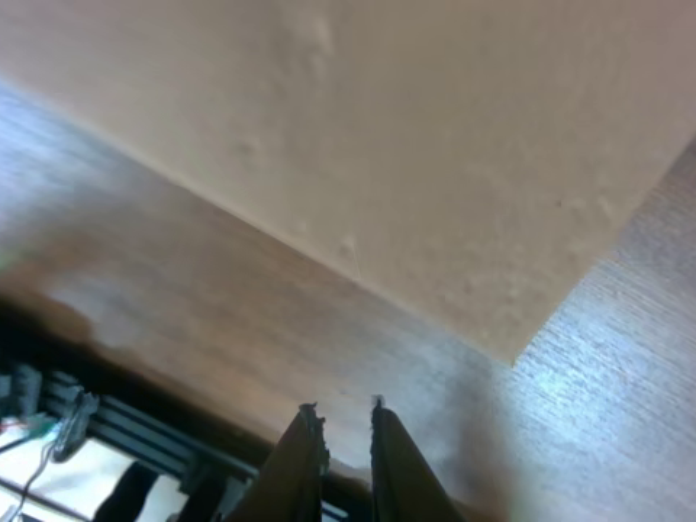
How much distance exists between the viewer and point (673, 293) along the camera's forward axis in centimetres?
24.8

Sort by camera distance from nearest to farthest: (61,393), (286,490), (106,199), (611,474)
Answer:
(286,490) < (106,199) < (611,474) < (61,393)

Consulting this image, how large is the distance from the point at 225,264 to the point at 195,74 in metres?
0.111

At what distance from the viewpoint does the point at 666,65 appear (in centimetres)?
20.1

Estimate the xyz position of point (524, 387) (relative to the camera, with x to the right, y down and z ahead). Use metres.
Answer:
(0.110, 0.079, 0.294)

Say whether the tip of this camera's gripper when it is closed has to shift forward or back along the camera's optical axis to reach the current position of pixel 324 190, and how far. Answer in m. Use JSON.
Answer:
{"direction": "forward", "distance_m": 0.163}

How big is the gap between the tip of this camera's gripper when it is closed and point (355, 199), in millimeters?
176

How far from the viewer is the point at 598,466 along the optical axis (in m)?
0.311

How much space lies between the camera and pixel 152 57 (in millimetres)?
242

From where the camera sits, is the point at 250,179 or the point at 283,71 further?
the point at 250,179

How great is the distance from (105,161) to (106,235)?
5.0cm

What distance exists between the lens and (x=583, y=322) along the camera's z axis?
0.870 ft

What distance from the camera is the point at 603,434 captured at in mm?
298

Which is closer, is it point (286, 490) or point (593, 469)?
point (286, 490)

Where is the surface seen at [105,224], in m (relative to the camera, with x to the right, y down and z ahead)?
(-0.154, -0.023, 0.296)

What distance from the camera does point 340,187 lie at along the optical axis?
25.6 centimetres

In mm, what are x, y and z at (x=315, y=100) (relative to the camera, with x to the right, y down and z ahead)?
(-16, -81, 237)

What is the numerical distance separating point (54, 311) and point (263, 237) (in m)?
0.182

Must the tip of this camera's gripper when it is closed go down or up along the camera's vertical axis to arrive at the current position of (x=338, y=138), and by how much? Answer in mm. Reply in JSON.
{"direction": "up", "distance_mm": 98}

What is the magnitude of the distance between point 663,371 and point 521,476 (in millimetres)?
121

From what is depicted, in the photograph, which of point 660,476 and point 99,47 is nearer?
point 99,47

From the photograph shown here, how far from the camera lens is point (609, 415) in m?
0.291

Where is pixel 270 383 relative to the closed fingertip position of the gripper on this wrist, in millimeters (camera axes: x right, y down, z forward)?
(-55, 52, 238)

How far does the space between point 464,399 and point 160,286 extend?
0.213 meters

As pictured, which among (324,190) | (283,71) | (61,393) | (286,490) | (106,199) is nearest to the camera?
(286,490)

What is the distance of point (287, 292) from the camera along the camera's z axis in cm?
29.4

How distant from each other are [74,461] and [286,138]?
373 millimetres
